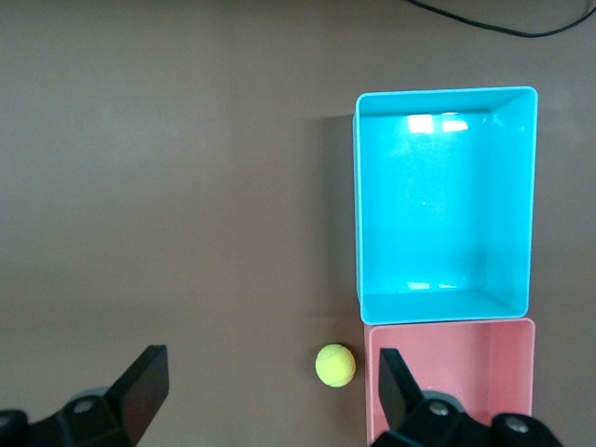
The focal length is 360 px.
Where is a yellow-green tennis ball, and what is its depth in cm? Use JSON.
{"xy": [336, 363], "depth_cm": 57.6}
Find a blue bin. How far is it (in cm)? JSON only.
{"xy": [443, 157], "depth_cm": 57.9}
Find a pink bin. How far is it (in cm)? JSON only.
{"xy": [479, 362], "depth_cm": 61.4}
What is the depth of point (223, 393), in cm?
62.9
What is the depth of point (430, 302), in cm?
57.1
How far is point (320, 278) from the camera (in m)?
0.604
